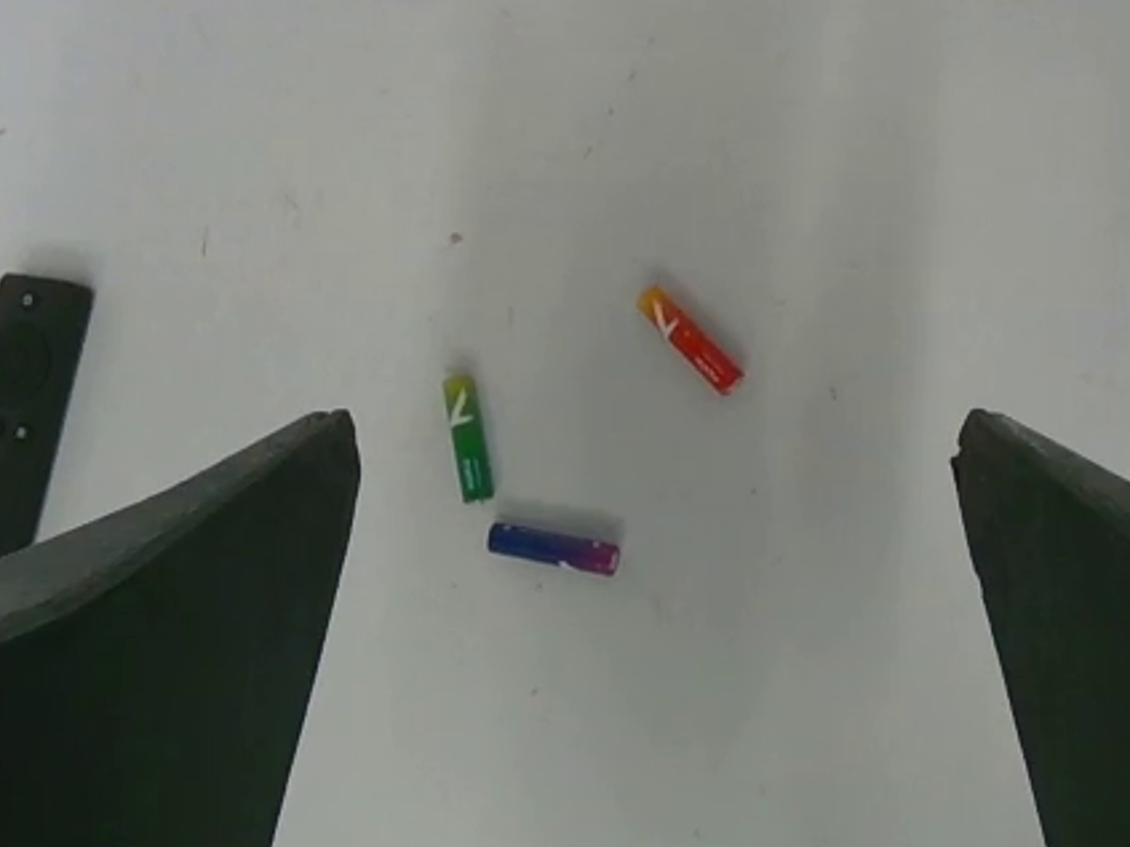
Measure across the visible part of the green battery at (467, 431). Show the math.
True size ≈ 4.4 cm
Edge pixels: (457, 374), (479, 500)
Size in pixels = √((479 - 457)² + (500 - 374)²) = 128 px
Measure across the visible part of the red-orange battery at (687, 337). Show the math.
True size ≈ 4.4 cm
Edge pixels: (643, 293), (736, 386)
Size in pixels = √((736 - 643)² + (386 - 293)²) = 132 px
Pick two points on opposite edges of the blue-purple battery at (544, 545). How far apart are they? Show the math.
True size ≈ 4.4 cm
Edge pixels: (489, 534), (617, 561)
Size in pixels = √((617 - 489)² + (561 - 534)²) = 131 px
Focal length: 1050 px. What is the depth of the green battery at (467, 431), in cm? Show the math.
Distance = focal length × true size / size in pixels = 1050 × 4.4 / 128 = 36.1 cm
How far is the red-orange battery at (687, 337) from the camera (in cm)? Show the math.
Distance = focal length × true size / size in pixels = 1050 × 4.4 / 132 = 35.0 cm
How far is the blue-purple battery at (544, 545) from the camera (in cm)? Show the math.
Distance = focal length × true size / size in pixels = 1050 × 4.4 / 131 = 35.3 cm
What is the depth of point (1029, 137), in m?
0.332
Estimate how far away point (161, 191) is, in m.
0.409
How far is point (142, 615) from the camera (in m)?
0.090
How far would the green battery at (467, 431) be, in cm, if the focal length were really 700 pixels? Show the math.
Distance = focal length × true size / size in pixels = 700 × 4.4 / 128 = 24.1 cm
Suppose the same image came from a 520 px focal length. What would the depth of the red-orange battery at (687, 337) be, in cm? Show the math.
Distance = focal length × true size / size in pixels = 520 × 4.4 / 132 = 17.3 cm
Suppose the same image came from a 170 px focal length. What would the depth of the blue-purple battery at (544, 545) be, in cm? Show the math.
Distance = focal length × true size / size in pixels = 170 × 4.4 / 131 = 5.7 cm
